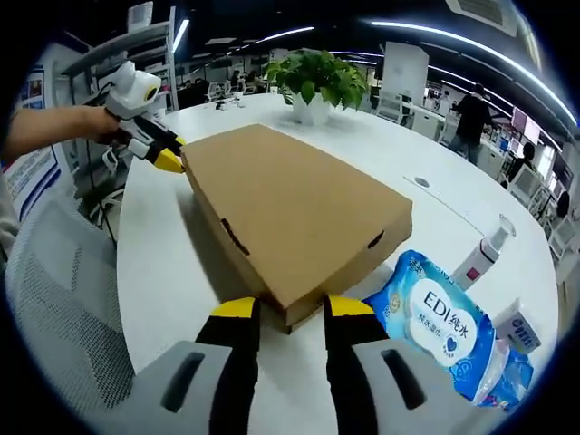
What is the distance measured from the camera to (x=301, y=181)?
6.86 inches

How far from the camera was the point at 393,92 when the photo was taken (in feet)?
12.685

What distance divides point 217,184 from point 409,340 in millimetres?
227

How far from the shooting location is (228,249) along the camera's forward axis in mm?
139

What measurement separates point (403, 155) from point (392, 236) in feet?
1.557

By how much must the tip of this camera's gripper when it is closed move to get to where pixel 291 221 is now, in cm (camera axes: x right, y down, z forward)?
(-1.1, -5.0, 0.6)

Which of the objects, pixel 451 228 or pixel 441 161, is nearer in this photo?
pixel 451 228

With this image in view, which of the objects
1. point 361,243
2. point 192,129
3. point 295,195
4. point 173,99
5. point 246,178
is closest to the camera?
point 361,243

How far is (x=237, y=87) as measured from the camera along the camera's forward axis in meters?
5.010

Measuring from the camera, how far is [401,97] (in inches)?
90.46

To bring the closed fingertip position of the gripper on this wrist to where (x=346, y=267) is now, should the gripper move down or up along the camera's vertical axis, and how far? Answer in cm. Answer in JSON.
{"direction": "up", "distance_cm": 2.3}

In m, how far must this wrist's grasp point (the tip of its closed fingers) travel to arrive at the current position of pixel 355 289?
0.089

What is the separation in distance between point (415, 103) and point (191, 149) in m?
5.607

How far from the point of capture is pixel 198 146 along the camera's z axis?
256mm

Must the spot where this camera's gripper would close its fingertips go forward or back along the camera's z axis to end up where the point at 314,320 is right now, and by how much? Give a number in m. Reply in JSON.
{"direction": "forward", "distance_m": 0.037}

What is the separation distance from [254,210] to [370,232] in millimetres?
87

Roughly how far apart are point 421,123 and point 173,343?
3.268m

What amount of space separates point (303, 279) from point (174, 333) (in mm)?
157

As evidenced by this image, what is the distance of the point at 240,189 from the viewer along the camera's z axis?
0.540 feet

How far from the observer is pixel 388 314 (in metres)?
0.131

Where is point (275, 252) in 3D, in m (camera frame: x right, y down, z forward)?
(-0.009, 0.023, 0.113)

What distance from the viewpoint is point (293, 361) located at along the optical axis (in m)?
0.133

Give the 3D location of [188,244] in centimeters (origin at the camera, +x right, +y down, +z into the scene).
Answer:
(-13.9, 4.1, 23.0)

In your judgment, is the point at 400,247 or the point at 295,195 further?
the point at 400,247

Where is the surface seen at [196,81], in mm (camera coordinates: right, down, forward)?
(-2822, -3977, 4149)

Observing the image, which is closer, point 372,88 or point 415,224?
point 415,224

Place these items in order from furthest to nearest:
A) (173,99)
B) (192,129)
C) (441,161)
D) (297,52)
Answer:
(173,99), (192,129), (441,161), (297,52)
